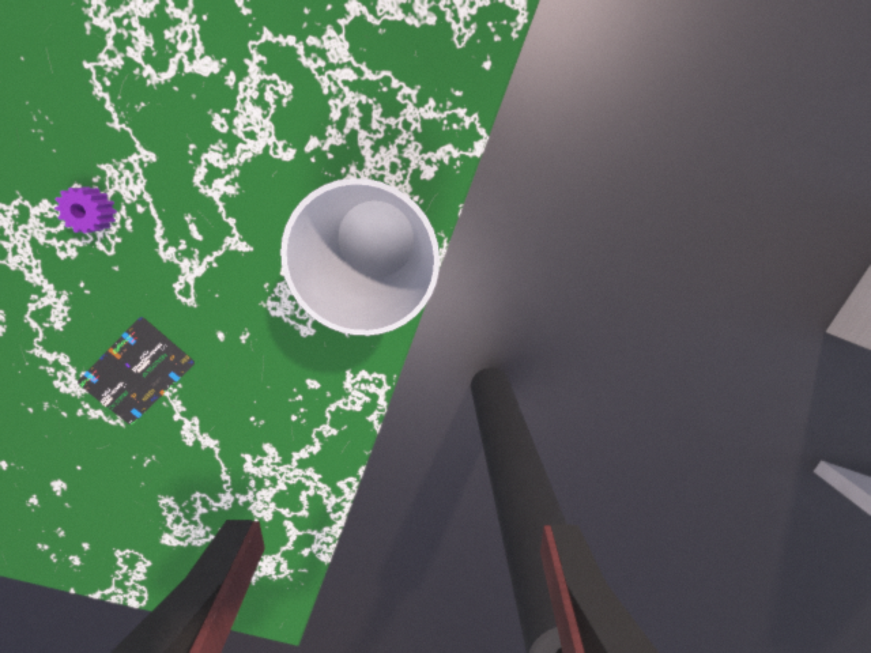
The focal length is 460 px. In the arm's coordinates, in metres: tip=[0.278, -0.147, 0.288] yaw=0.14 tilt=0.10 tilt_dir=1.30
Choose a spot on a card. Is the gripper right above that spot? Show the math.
Card: pixel (135, 370)
Spot straight below the gripper: (417, 291)
Gap right in the image: about -0.229 m
Gap up in the image: about -0.066 m
Image right, in the arm's axes = (cos(yaw), sin(yaw)) = (cos(0.14), sin(0.14)) = (0.990, 0.140)
Image up, in the arm's axes = (-sin(yaw), cos(yaw)) = (-0.140, 0.990)
Move = gap right * image right + gap up * image up = -0.229 * (0.990, 0.140) + (-0.066) * (-0.140, 0.990) = (-0.217, -0.097) m
Goal = tip + move = (0.278, -0.147) + (-0.217, -0.097) = (0.061, -0.244) m
Length of the move = sqrt((-0.217)^2 + (-0.097)^2) = 0.238 m
Lined up (within 0.02 m)? 0.238 >= 0.02, so no
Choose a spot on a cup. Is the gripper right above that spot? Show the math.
Cup: pixel (359, 256)
Spot straight below the gripper: (417, 291)
Gap right in the image: about -0.042 m
Gap up in the image: about 0.028 m
Image right, in the arm's axes = (cos(yaw), sin(yaw)) = (cos(0.14), sin(0.14)) = (0.990, 0.140)
Image up, in the arm's axes = (-sin(yaw), cos(yaw)) = (-0.140, 0.990)
Move = gap right * image right + gap up * image up = -0.042 * (0.990, 0.140) + 0.028 * (-0.140, 0.990) = (-0.045, 0.022) m
Goal = tip + move = (0.278, -0.147) + (-0.045, 0.022) = (0.233, -0.125) m
Length of the move = sqrt((-0.045)^2 + 0.022^2) = 0.050 m
Lined up (within 0.02 m)? 0.050 >= 0.02, so no
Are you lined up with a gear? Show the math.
Gear: pixel (85, 210)
Spot straight below the gripper: (417, 291)
Gap right in the image: about -0.238 m
Gap up in the image: about 0.062 m
Image right, in the arm's axes = (cos(yaw), sin(yaw)) = (cos(0.14), sin(0.14)) = (0.990, 0.140)
Image up, in the arm's axes = (-sin(yaw), cos(yaw)) = (-0.140, 0.990)
Move = gap right * image right + gap up * image up = -0.238 * (0.990, 0.140) + 0.062 * (-0.140, 0.990) = (-0.244, 0.028) m
Goal = tip + move = (0.278, -0.147) + (-0.244, 0.028) = (0.034, -0.119) m
Length of the move = sqrt((-0.244)^2 + 0.028^2) = 0.246 m
Lined up (within 0.02 m)? 0.246 >= 0.02, so no
